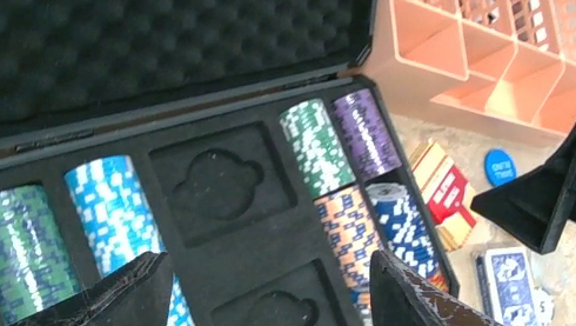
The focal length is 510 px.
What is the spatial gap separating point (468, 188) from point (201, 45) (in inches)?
12.41

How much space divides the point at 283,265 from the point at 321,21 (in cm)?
19.8

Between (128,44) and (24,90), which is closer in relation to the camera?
(24,90)

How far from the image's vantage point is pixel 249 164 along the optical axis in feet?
1.23

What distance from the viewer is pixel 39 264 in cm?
25.9

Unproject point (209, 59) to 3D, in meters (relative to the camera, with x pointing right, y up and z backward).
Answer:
(-0.055, 0.072, -0.357)

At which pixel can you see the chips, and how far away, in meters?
(112,201), 0.284 meters

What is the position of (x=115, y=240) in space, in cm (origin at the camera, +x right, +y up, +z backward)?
(-9.6, -4.3, -28.1)

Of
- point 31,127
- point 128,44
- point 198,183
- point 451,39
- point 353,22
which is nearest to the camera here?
point 31,127

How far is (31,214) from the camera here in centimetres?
26.4

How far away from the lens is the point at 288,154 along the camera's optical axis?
372 millimetres

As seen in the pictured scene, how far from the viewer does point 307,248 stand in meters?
0.36

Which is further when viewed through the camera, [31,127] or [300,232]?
[300,232]

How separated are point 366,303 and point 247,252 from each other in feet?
0.32

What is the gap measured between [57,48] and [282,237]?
0.18 m

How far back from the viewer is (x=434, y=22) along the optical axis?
465 millimetres

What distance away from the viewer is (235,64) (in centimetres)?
37.0

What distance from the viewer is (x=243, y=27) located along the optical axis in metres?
0.37
